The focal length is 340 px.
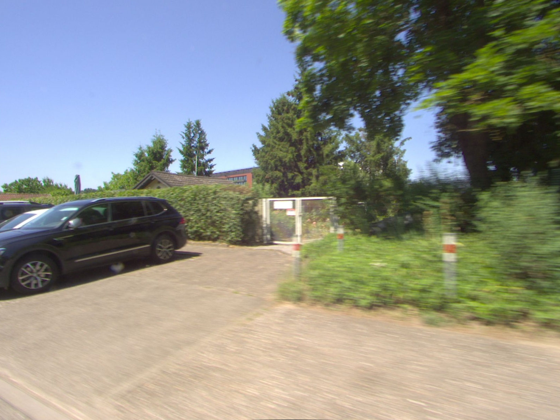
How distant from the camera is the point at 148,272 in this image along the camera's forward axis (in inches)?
280

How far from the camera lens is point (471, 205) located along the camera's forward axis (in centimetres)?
656

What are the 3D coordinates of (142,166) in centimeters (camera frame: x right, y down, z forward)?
(-1615, -488, 4119)

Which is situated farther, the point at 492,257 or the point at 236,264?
the point at 236,264

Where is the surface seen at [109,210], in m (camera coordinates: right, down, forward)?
(-3.76, 0.01, 7.71)

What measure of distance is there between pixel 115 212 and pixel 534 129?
11.3 metres

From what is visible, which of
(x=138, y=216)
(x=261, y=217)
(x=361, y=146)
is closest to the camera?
(x=138, y=216)

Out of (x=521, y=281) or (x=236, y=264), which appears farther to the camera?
(x=236, y=264)

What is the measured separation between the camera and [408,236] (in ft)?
24.6

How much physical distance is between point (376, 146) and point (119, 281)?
23.7 metres

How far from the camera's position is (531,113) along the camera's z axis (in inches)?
201

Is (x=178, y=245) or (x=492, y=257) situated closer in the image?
(x=492, y=257)

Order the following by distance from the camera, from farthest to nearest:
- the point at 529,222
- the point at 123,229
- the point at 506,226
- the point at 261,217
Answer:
the point at 261,217 → the point at 123,229 → the point at 506,226 → the point at 529,222

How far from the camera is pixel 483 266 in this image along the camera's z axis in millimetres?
4378

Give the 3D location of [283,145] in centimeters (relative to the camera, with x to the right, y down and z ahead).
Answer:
(30, -486, 2706)

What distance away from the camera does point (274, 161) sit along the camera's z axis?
1000 inches

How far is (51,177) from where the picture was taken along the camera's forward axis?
1976 inches

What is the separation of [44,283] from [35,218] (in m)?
1.90

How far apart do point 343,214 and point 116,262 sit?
621cm

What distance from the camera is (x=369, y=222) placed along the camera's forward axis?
838 centimetres

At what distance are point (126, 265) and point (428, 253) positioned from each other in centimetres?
689

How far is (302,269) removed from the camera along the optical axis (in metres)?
5.21

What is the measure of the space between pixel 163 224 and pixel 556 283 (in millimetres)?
7727
